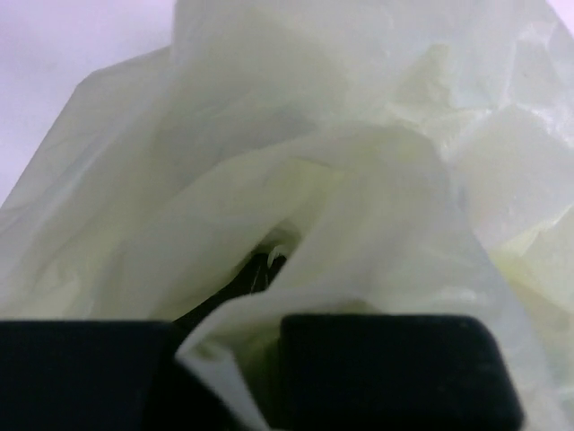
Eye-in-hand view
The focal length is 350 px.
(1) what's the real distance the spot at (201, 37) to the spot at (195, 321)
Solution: Approximately 136 millimetres.
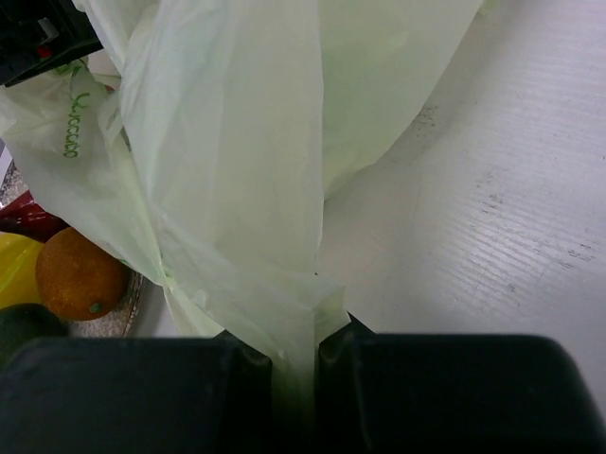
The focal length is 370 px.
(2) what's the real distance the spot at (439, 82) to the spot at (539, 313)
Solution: Approximately 114 millimetres.
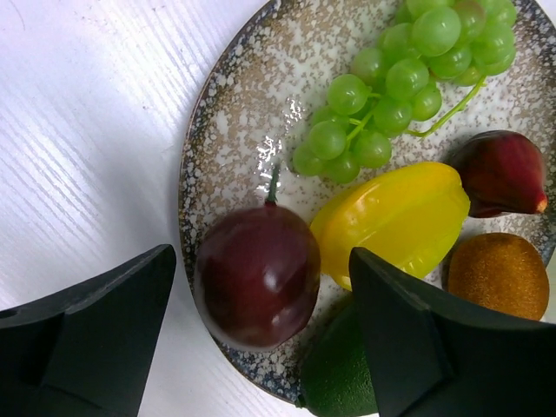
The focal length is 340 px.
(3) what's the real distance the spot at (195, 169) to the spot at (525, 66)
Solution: Approximately 220 millimetres.
